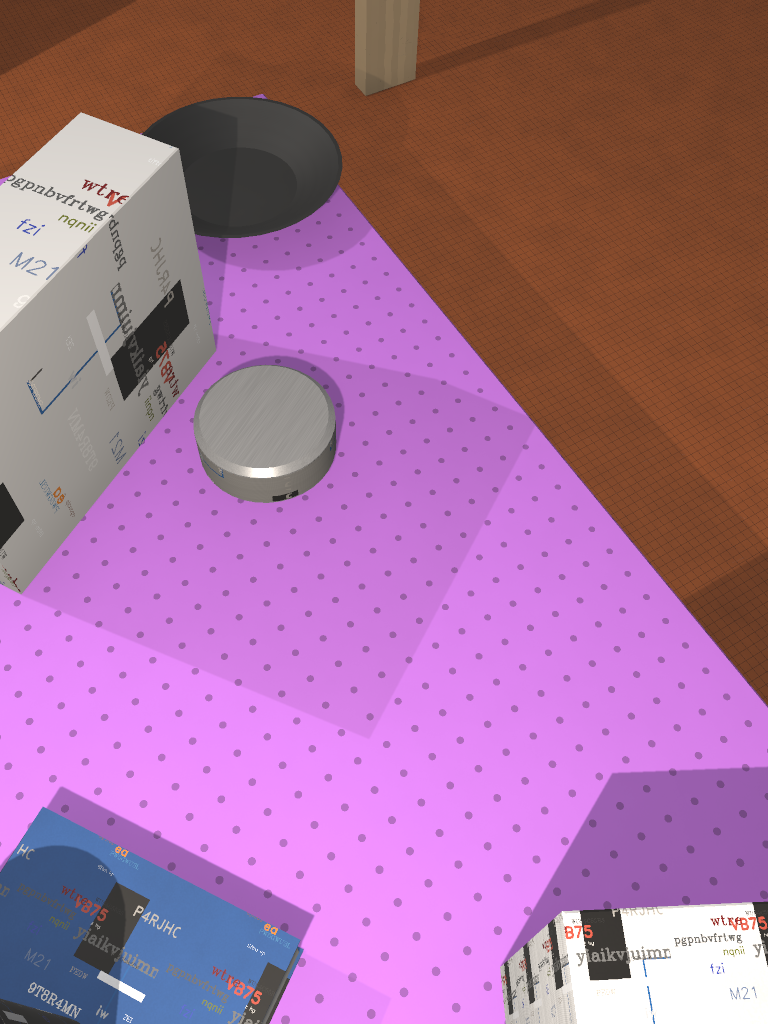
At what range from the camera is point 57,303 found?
1.514 feet

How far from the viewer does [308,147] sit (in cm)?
72.9

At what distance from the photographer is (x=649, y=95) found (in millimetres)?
1852

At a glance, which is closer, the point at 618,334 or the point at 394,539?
the point at 394,539

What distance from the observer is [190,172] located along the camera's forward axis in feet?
2.382

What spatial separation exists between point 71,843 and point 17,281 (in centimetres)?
26.3

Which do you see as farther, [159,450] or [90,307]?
[159,450]

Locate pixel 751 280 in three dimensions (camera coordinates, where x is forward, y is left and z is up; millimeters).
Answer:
(1593, -616, 388)

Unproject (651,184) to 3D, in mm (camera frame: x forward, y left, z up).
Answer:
(1714, -482, 591)

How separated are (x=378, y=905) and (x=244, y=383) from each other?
1.003 feet

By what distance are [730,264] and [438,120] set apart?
1.996 ft

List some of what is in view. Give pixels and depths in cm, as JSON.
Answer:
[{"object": "can", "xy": [265, 433], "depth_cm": 56.0}]

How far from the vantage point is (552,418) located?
1429 millimetres

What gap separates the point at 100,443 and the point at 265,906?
270mm

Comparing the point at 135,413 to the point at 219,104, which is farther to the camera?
the point at 219,104

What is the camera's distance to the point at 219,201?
71.0 centimetres

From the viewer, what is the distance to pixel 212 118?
0.740 m

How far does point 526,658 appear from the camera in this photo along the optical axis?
1.731 feet
